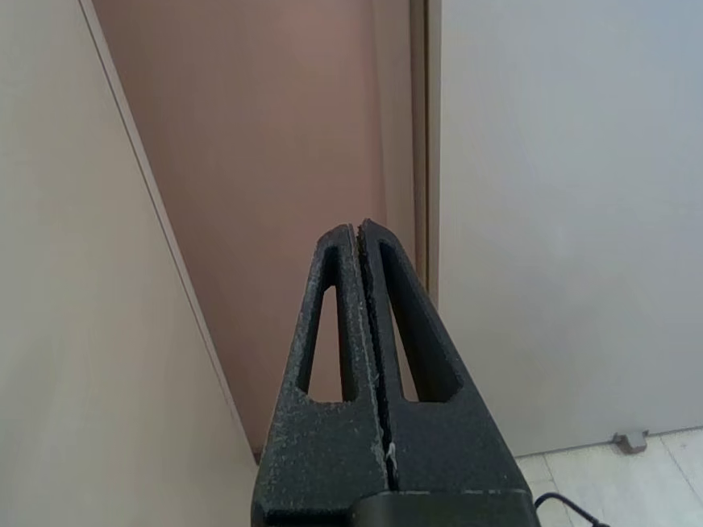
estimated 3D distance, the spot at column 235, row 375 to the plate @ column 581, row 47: not in the image
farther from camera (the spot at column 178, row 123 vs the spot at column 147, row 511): the spot at column 178, row 123
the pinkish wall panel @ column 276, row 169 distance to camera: 615 millimetres
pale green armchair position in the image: no pale green armchair in this image
